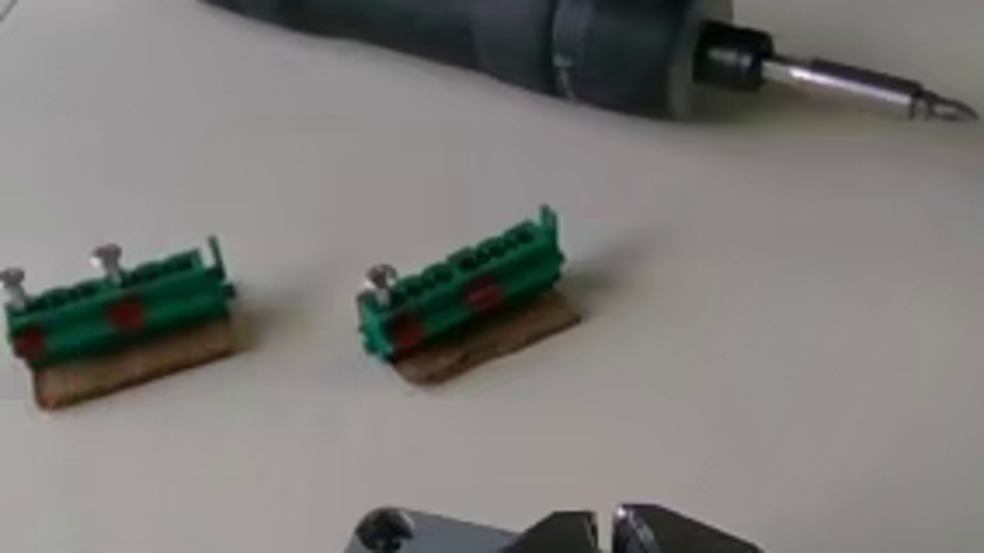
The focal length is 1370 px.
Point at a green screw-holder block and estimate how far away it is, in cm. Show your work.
Position in the image: (512, 266)
Edge pixels: (364, 336), (559, 244)
Apparent span = sqrt((559 - 364)^2 + (336 - 244)^2) = 216 px
Physical span ≈ 4.7 cm
Depth = focal length * physical span / apparent span = 1370 * 4.7 / 216 = 29.8 cm
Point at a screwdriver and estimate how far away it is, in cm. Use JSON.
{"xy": [620, 29], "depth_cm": 30.7}
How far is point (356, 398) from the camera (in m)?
0.282
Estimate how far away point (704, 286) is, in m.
0.288
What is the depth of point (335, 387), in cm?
28.4
